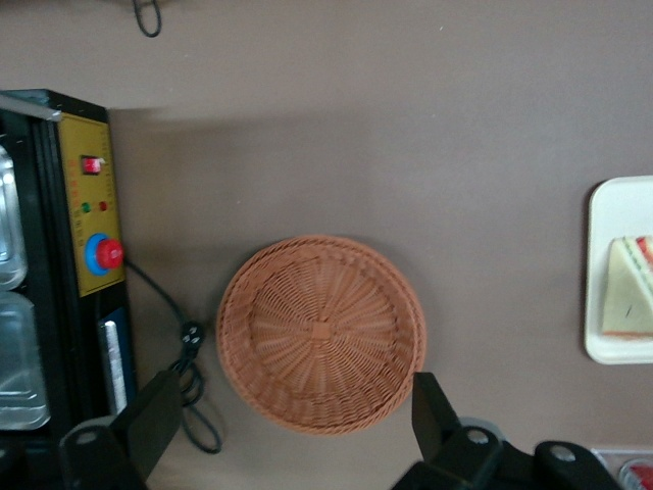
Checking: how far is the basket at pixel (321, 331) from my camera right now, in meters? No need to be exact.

0.59 m.

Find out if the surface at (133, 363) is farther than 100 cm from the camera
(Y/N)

N.

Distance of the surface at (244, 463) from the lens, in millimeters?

655 mm.

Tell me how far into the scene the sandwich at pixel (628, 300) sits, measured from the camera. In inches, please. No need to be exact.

22 in.

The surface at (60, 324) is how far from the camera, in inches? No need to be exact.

19 in.

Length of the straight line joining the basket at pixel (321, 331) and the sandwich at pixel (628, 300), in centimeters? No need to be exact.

44 cm.

